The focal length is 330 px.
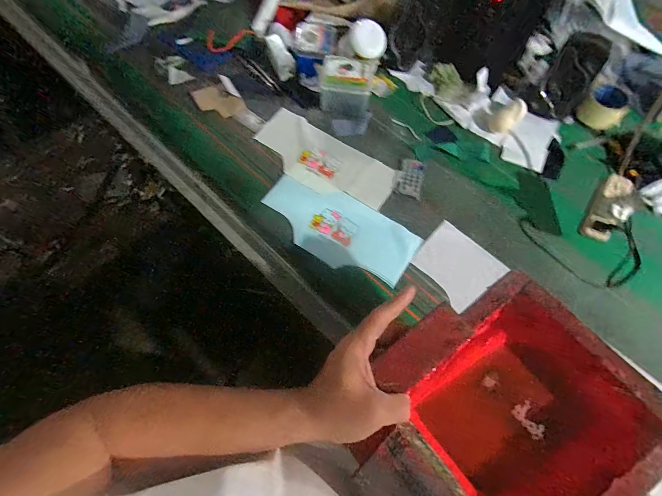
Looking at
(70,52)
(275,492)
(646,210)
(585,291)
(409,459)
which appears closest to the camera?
(275,492)

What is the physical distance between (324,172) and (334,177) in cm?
2.3

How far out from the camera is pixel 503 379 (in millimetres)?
369

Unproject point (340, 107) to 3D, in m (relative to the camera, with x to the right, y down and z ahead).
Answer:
(0.019, -0.296, 0.693)

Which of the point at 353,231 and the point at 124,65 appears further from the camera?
the point at 124,65

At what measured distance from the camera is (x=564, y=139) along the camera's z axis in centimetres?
70.8

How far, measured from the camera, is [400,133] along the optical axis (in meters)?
0.697

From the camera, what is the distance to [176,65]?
0.749 meters

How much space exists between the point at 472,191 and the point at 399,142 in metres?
0.180

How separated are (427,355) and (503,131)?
0.585m

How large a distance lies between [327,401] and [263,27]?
2.721ft

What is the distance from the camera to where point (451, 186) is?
64.5 centimetres

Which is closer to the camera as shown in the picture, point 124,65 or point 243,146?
point 243,146

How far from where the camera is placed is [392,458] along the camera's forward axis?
0.326 m

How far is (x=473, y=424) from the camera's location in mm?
368

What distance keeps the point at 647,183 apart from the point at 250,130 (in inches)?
31.98

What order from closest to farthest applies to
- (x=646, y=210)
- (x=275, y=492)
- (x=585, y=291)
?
1. (x=275, y=492)
2. (x=585, y=291)
3. (x=646, y=210)

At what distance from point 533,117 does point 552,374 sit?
59.8 cm

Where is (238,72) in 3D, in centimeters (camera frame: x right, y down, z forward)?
(-21.2, -40.4, 76.0)

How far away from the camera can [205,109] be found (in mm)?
693

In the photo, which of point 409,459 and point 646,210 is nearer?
point 409,459

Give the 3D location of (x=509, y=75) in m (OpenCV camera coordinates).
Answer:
(0.443, -0.431, 0.816)

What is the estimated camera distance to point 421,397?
0.372 meters
